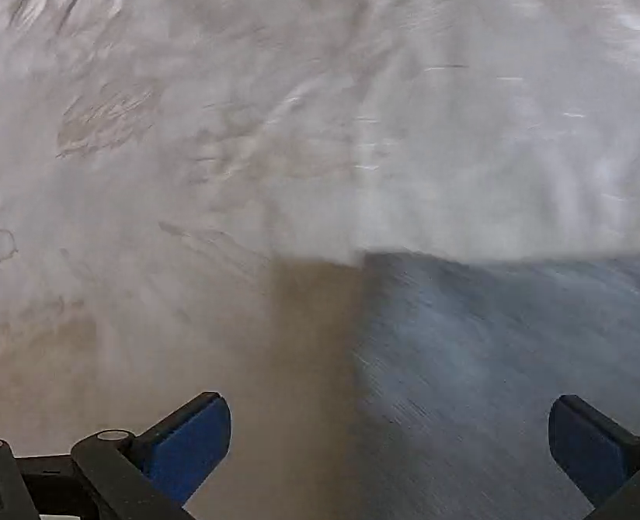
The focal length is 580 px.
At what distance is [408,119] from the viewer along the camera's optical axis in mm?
237

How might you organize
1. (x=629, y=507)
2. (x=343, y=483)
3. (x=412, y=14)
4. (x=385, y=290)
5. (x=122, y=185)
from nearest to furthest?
(x=629, y=507), (x=343, y=483), (x=385, y=290), (x=122, y=185), (x=412, y=14)

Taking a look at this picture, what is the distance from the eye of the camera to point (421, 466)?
0.15 meters

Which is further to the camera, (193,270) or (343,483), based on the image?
(193,270)

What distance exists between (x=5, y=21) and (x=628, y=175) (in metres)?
0.36

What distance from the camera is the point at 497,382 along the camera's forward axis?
16.7cm

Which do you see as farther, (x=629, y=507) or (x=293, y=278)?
(x=293, y=278)

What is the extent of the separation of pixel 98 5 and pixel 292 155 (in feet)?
0.59

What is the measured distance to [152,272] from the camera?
7.82 inches

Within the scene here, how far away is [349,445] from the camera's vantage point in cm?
16.4

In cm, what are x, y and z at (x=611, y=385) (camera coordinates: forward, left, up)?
(16.4, -9.2, -4.0)

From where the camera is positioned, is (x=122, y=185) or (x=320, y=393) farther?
(x=122, y=185)

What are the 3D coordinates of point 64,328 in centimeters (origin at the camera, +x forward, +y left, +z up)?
(18.8, 9.0, -2.3)

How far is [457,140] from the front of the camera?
0.23 m

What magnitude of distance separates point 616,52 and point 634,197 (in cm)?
10.9

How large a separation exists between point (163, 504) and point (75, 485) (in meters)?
0.02

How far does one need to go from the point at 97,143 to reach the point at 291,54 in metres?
0.10

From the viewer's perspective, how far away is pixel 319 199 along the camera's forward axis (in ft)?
0.70

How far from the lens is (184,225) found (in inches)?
8.24

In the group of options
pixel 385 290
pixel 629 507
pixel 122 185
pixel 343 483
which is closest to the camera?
pixel 629 507

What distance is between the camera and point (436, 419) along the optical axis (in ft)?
0.53

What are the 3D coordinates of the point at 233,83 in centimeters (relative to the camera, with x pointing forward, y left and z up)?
(25.4, 4.1, 8.0)
